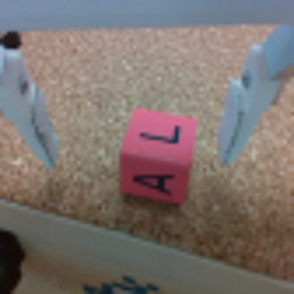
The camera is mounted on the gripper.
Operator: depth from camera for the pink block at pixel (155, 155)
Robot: 18.0 cm
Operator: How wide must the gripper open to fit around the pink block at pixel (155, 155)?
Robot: 3.2 cm
